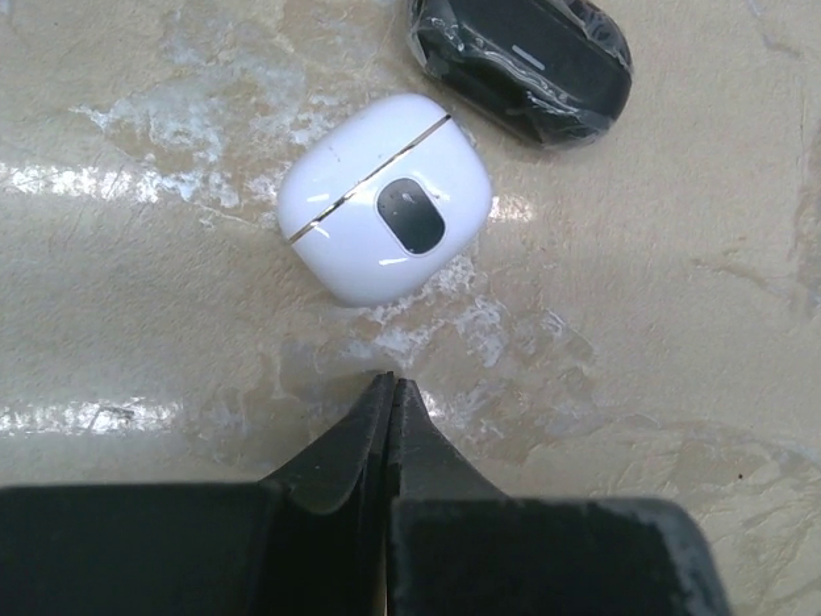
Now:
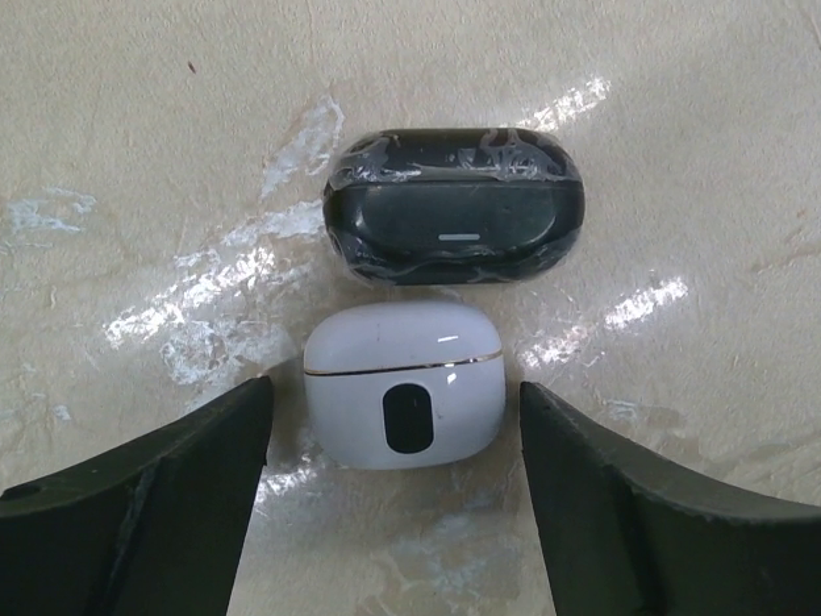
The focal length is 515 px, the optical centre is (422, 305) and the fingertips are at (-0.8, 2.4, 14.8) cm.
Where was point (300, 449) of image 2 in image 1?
[249, 196]
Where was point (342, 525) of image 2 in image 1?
[248, 298]
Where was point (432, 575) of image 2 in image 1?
[309, 397]
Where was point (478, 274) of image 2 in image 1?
[521, 105]
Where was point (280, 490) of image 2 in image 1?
[205, 226]
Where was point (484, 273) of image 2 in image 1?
[527, 107]
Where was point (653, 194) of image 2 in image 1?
[656, 156]
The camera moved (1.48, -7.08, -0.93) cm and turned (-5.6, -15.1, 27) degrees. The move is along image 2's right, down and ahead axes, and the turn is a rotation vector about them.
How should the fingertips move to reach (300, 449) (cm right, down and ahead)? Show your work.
Match in image 1: (249, 196)
Lens distortion: small
Without the rotation = (249, 196) rotated by (5.6, 15.1, -27) degrees = (344, 209)
Disparity in y = 209 - 449 = -240 px
Pixels from centre = 209 - 305 = -96 px
Depth = (focal length · move down - pixels from centre · move ahead) / disparity = (515 · (-7.08) - (-96) · (-0.93)) / (-240) = (-3646.2 - 89.28) / (-240) = -3735.48 / (-240) = 15.6 cm
Right of the camera = (x - centre x) · depth / focal length = (300 - 422) · 15.6 / 515 = -3.7 cm
Down from the camera = (y - centre y) · depth / focal length = (449 - 305) · 15.6 / 515 = 4.4 cm
From the fingertips = (right, down, depth) - fingertips = (-3.7, 4.4, 15.6) - (-0.8, 2.4, 14.8) = (-2.9, 2.0, 0.8) cm
Between the fingers? no
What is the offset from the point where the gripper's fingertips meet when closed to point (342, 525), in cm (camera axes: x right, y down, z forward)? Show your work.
Match in image 1: (248, 298)
Lens distortion: small
Without the rotation = (248, 298) rotated by (5.6, 15.1, -27) degrees = (389, 296)
Disparity in y = 296 - 525 = -229 px
Pixels from centre = 296 - 305 = -9 px
Depth = (focal length · move down - pixels from centre · move ahead) / disparity = (515 · (-7.08) - (-9) · (-0.93)) / (-229) = (-3646.2 - 8.37) / (-229) = -3654.57 / (-229) = 16.0 cm
Right of the camera = (x - centre x) · depth / focal length = (342 - 422) · 16.0 / 515 = -2.5 cm
Down from the camera = (y - centre y) · depth / focal length = (525 - 305) · 16.0 / 515 = 6.8 cm
From the fingertips = (right, down, depth) - fingertips = (-2.5, 6.8, 16.0) - (-0.8, 2.4, 14.8) = (-1.7, 4.4, 1.2) cm
Between the fingers? no
